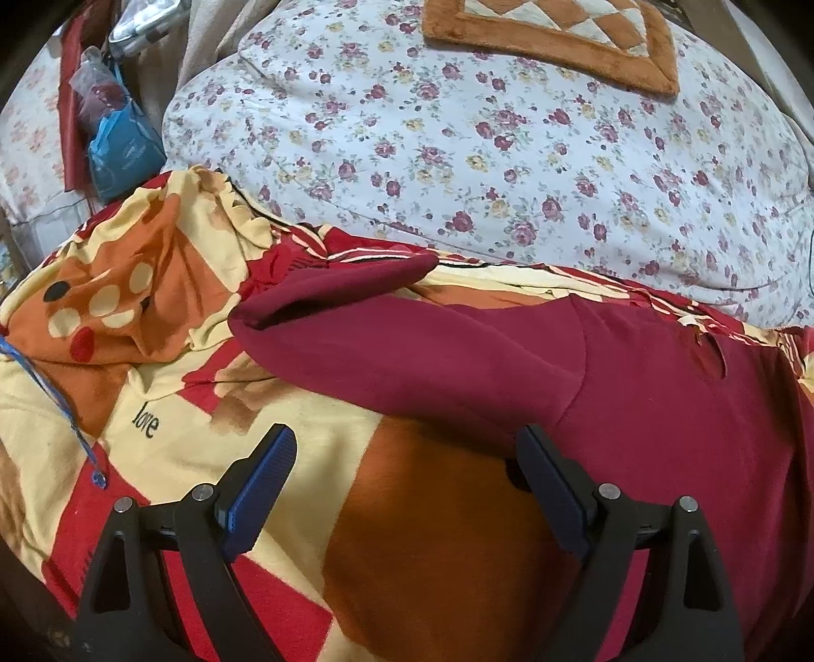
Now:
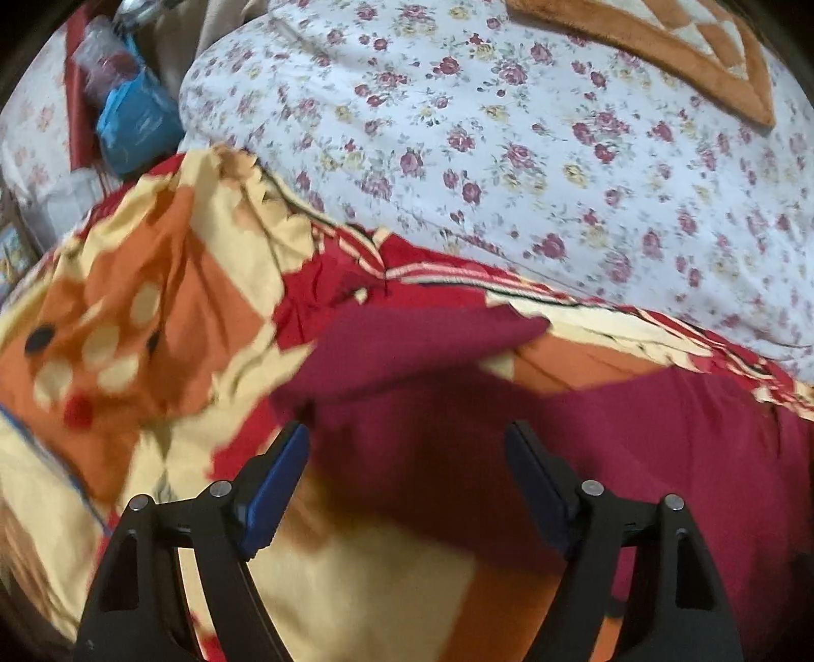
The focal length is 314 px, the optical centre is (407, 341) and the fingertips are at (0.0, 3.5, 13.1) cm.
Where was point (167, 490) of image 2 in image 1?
[145, 414]
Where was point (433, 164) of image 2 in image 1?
[363, 169]
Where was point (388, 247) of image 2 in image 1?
[331, 238]
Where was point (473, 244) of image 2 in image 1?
[398, 228]
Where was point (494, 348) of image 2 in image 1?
[390, 283]
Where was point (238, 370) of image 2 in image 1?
[210, 325]
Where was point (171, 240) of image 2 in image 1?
[162, 232]
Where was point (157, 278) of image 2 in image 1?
[150, 260]
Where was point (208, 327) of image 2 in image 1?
[188, 298]
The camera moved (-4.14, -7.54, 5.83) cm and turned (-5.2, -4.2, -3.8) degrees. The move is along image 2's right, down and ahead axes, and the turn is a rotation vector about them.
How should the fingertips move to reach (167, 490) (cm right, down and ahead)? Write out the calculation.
Same point in image 1: (145, 414)
Lens distortion: too large to triangulate
Depth by eye ≈ 14.9 cm
Right of the camera ≈ -16.4 cm
Down from the camera ≈ 10.2 cm
Offset = (right, down, depth) - fingertips = (-16.4, 10.2, 14.9) - (0.0, 3.5, 13.1) = (-16.4, 6.7, 1.8) cm
Would the fingertips close on that exact spot? no
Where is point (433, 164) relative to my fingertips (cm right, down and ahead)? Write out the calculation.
Same point in image 1: (363, 169)
Lens distortion: too large to triangulate
Depth by eye ≈ 28.2 cm
Right of the camera ≈ 2.7 cm
Down from the camera ≈ -18.0 cm
Offset = (right, down, depth) - fingertips = (2.7, -18.0, 28.2) - (0.0, 3.5, 13.1) = (2.7, -21.5, 15.1) cm
Would the fingertips close on that exact spot? no
